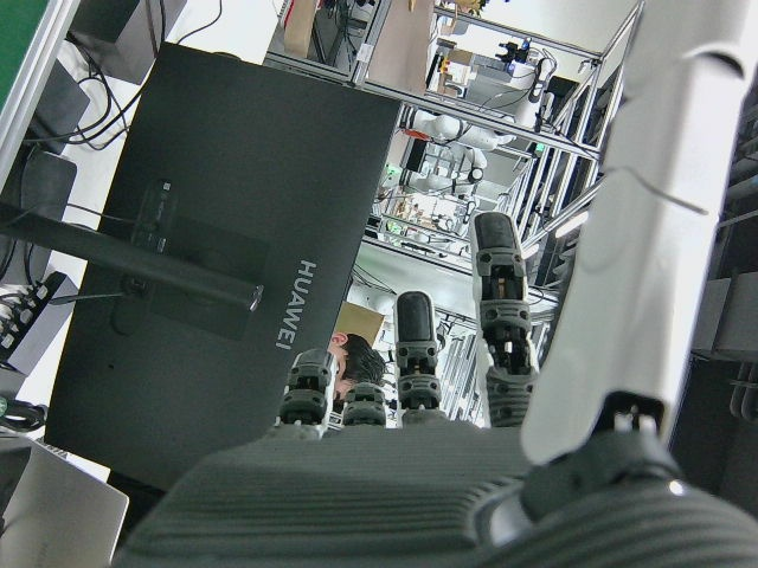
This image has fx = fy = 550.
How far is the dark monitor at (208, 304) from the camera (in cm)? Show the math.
True size ≈ 51.2 cm
Edges: (153, 484), (280, 71)
Apparent size = √((280 − 153)² + (484 − 71)²) = 432 px
Depth = focal length × true size / apparent size = 550 × 51.2 / 432 = 65.2 cm
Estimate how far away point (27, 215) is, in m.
0.570
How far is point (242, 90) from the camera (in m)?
0.651
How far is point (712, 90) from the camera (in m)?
0.078
